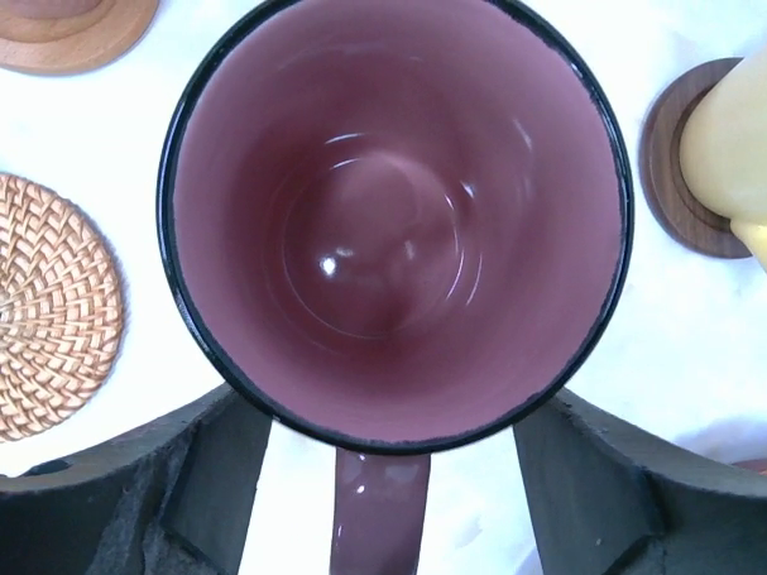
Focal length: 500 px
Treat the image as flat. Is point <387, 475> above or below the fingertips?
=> Below.
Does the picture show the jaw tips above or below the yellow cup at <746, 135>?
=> Below.
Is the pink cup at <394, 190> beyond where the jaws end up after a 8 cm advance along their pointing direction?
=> No.
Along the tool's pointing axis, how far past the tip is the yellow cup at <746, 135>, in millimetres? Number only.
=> 78
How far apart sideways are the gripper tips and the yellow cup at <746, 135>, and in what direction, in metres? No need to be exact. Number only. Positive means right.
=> 0.13
